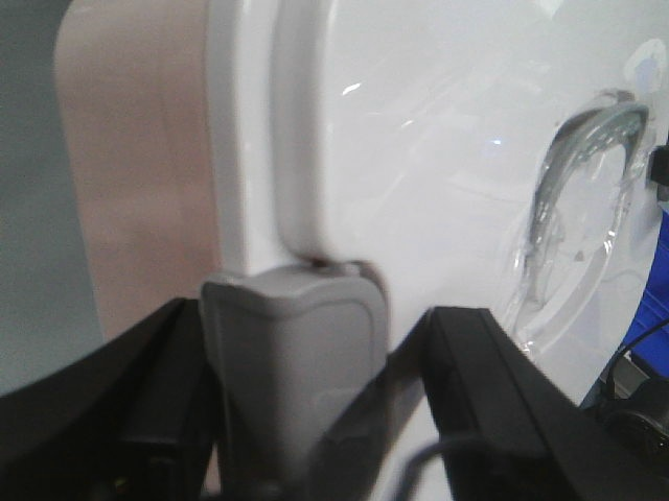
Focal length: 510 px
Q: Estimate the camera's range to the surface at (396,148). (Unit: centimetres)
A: ~9.8 cm.
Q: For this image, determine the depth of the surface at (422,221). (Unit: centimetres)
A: ~11.2 cm.
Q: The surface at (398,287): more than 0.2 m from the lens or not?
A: No.
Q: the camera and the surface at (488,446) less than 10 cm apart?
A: Yes.
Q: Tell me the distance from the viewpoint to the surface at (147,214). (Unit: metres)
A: ~0.105 m.
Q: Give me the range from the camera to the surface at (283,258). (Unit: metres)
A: ~0.092 m.
